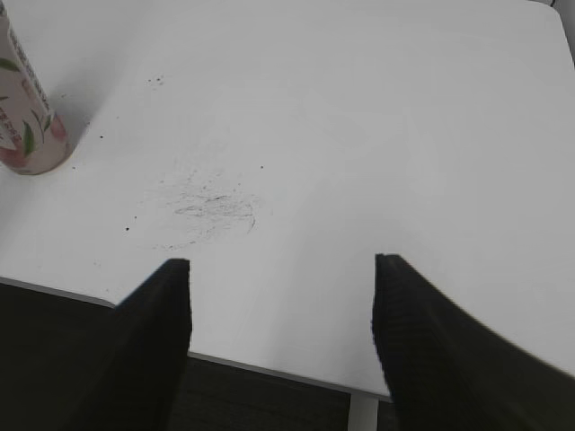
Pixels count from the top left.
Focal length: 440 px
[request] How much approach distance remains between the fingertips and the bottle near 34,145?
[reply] 284mm in the pointing direction.
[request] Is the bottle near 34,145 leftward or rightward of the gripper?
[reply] Left, I think.
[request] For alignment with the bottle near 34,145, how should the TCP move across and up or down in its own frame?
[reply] It's 217mm left and 47mm down.
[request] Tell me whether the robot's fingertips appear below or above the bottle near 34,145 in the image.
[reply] The robot's fingertips appear below the bottle near 34,145 in the image.
